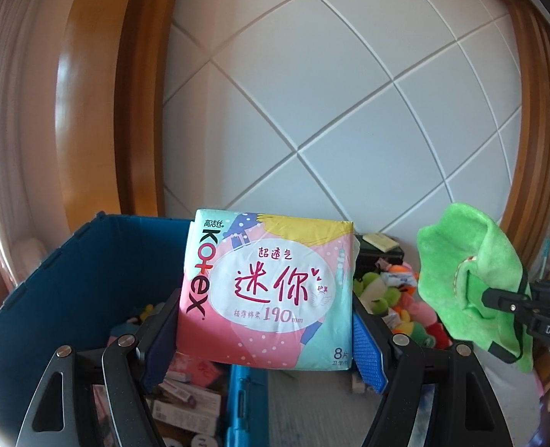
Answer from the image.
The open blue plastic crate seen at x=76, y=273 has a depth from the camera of 36.3 centimeters.
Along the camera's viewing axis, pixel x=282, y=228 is 11.0 centimeters out.
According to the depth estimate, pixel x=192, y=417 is 26.7 centimeters from the camera.
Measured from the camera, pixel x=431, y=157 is 72.5 centimeters away.
